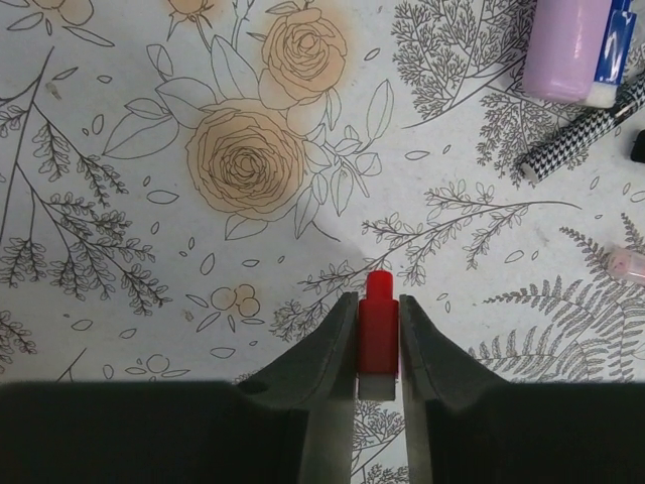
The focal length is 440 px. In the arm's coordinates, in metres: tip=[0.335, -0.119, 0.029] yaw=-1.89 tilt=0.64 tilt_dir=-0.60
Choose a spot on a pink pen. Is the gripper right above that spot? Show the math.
Pink pen: pixel (635, 267)
Going straight down, the gripper lands at: (370, 281)
Gap right in the picture ~ 0.109 m
Gap up in the picture ~ 0.002 m
Picture right, in the arm's axes = (cos(yaw), sin(yaw)) = (cos(-1.89), sin(-1.89)) = (-0.314, -0.949)
Picture up, in the arm's axes = (-sin(yaw), cos(yaw)) = (0.949, -0.314)
Move = gap right * picture right + gap up * picture up = 0.109 * (-0.314, -0.949) + 0.002 * (0.949, -0.314) = (-0.032, -0.104) m
Target = tip + move = (0.335, -0.119) + (-0.032, -0.104) = (0.303, -0.223) m
Length of the move = sqrt((-0.032)**2 + (-0.104)**2) = 0.109 m
Lined up (within 0.02 m)? 0.109 >= 0.02, so no
